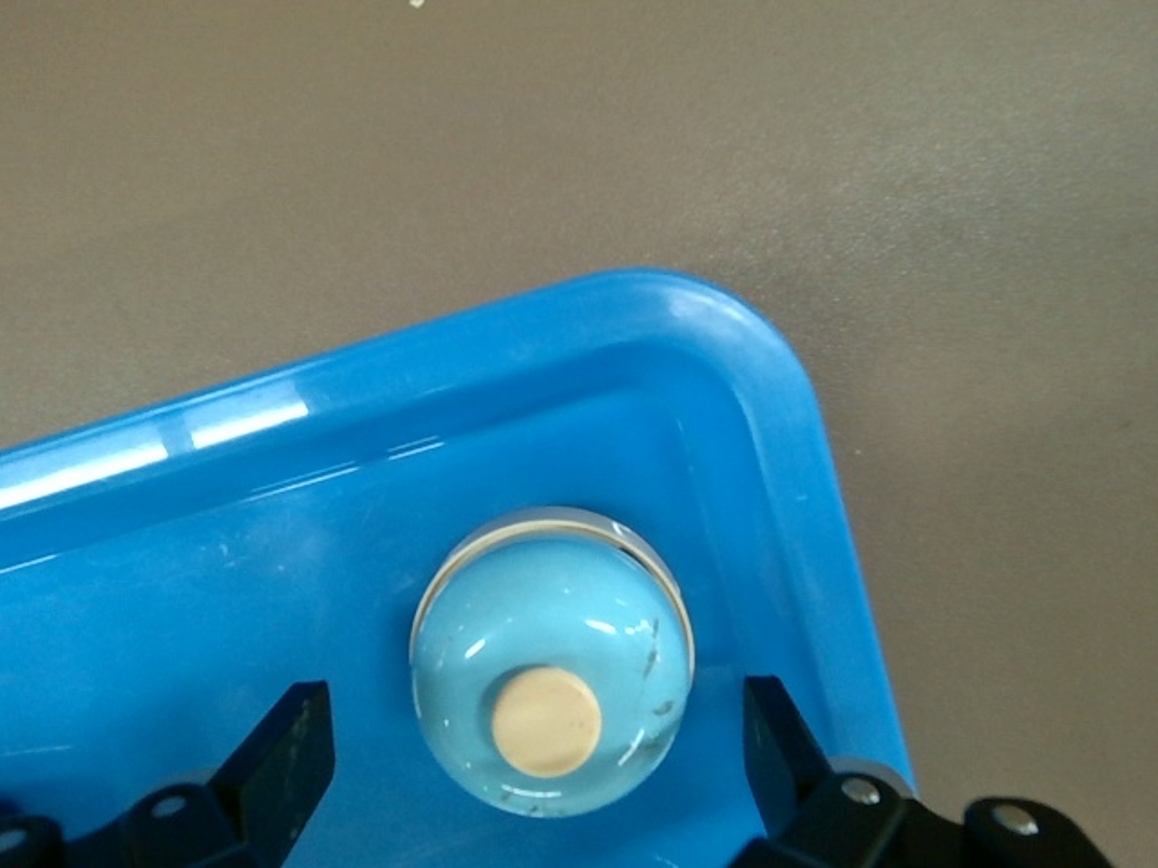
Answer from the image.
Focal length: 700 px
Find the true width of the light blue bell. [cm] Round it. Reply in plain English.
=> The span of the light blue bell from edge to edge is 6cm.
